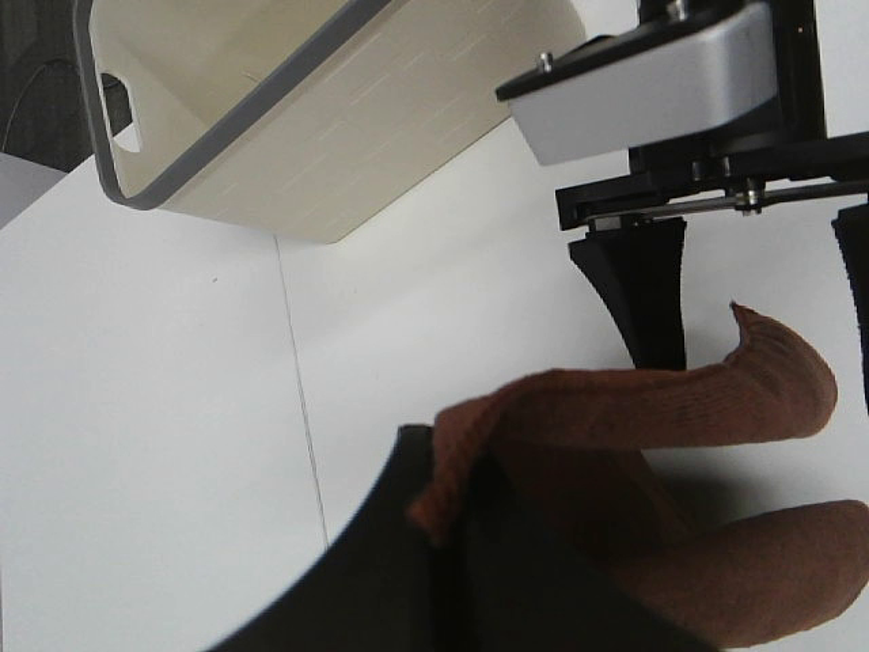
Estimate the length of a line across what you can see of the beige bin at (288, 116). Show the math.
True span ~ 34.0 cm
Edges: (90, 120), (501, 120)
Span in pixels = 501 - 90 = 411 px
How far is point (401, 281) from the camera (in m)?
0.603
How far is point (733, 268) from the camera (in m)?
0.449
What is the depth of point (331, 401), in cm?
62.7
